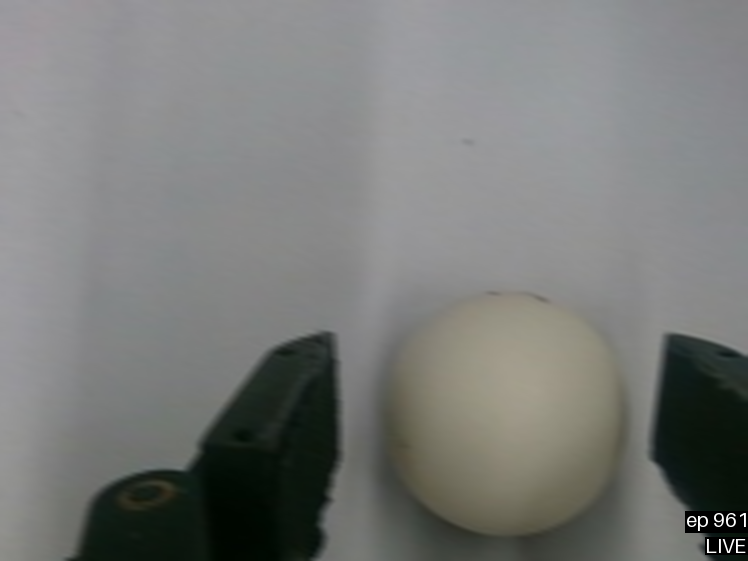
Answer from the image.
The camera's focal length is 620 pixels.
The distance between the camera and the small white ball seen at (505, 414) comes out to 3.4 inches.
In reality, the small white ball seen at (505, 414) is 1.4 inches wide.
